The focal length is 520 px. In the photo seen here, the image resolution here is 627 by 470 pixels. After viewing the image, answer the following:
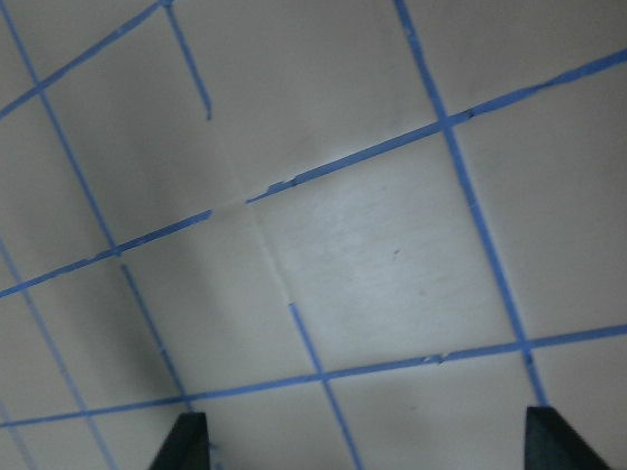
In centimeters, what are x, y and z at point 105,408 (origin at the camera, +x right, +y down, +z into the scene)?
(-34.1, 28.5, 86.1)

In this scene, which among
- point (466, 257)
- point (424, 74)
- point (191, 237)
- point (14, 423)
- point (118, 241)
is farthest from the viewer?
point (14, 423)

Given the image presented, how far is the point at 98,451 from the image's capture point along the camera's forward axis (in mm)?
909

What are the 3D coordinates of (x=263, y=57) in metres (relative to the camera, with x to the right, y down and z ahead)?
(-0.053, -0.189, 0.558)

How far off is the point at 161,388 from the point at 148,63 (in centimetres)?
46.6

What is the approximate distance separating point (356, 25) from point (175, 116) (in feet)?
0.810

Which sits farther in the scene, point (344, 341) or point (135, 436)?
point (135, 436)

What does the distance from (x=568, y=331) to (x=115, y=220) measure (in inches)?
22.64

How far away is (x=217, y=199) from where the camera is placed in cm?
63.8

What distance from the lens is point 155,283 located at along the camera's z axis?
0.725 meters

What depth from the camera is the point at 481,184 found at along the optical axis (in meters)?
0.501

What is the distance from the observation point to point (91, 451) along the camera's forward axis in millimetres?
917

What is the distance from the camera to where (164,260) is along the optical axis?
0.706 metres

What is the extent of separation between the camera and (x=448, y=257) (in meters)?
0.536

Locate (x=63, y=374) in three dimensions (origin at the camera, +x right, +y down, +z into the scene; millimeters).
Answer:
(-418, 233, 882)

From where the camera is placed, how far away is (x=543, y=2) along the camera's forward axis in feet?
1.429

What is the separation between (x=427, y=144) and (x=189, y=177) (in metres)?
0.298

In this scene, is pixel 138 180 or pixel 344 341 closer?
pixel 344 341

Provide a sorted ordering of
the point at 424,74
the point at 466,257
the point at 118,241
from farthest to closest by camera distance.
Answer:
the point at 118,241
the point at 466,257
the point at 424,74

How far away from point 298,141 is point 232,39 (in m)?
0.131

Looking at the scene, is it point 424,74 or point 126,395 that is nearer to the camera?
point 424,74

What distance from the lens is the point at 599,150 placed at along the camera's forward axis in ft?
1.476

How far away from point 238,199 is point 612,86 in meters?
0.400
